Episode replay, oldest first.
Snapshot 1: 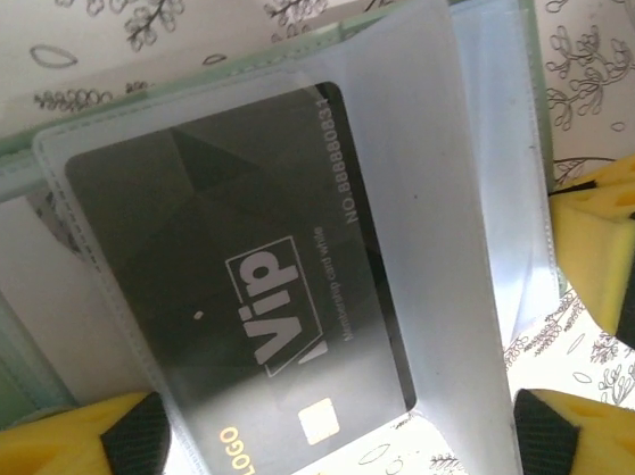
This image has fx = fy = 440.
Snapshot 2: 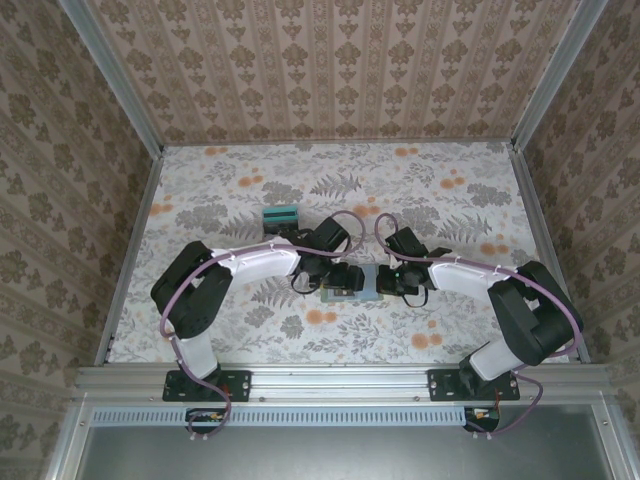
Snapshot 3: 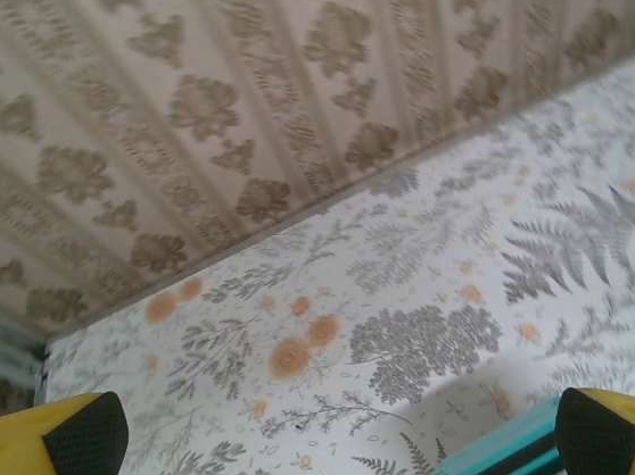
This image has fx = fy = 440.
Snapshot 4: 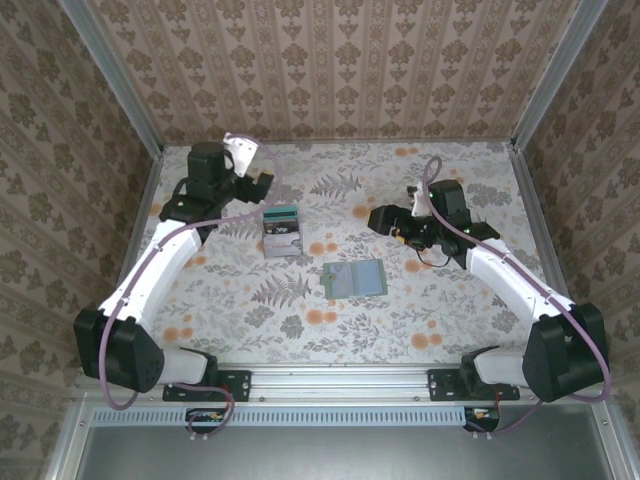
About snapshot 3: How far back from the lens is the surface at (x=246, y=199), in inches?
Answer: 20.4
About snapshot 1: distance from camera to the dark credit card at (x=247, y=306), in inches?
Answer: 3.8
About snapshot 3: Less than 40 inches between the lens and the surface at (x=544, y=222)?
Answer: yes
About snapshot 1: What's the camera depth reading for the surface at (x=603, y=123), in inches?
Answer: 5.7
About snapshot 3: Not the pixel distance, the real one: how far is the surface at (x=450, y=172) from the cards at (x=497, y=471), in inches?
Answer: 12.5
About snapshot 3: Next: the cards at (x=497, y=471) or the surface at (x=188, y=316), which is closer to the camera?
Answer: cards at (x=497, y=471)
